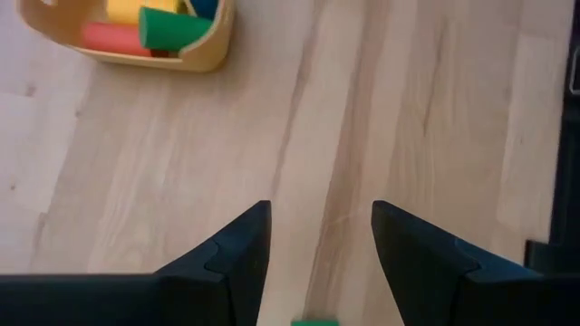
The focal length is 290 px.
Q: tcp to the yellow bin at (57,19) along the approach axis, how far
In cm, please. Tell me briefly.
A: It's 15.5 centimetres.
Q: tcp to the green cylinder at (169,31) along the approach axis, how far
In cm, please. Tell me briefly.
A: It's 14.8 centimetres.
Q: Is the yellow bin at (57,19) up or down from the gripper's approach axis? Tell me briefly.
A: It's up.
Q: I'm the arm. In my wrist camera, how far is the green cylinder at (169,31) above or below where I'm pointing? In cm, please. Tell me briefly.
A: Looks like 7.6 centimetres up.
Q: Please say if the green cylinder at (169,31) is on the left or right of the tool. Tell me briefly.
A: From what I can see, left.
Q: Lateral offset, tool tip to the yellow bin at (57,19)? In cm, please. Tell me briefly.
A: Maybe 19.4 centimetres to the left.
